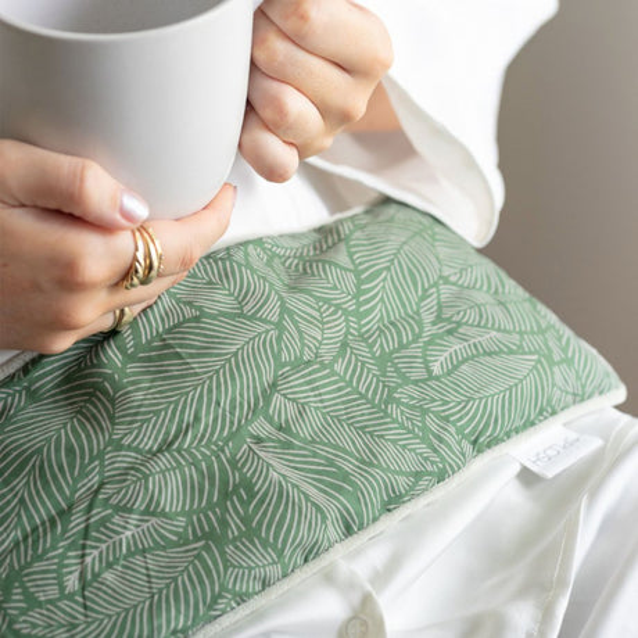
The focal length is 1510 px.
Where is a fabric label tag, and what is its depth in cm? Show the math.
Location: (555, 451)
Edge pixels: (515, 458), (601, 440)
Apparent span = sqrt((601 - 515)**2 + (458 - 440)**2) = 88 px
True span ~ 3.3 cm
Depth = focal length * true span / apparent span = 1510 * 3.3 / 88 = 56.6 cm
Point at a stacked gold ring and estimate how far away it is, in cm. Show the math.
Location: (144, 260)
Edge pixels: (136, 287), (150, 229)
Apparent span = sqrt((150 - 136)**2 + (287 - 229)**2) = 60 px
True span ~ 1.9 cm
Depth = focal length * true span / apparent span = 1510 * 1.9 / 60 = 47.8 cm
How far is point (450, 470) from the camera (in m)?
0.544
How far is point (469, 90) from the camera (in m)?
0.634
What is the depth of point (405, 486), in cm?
53.3
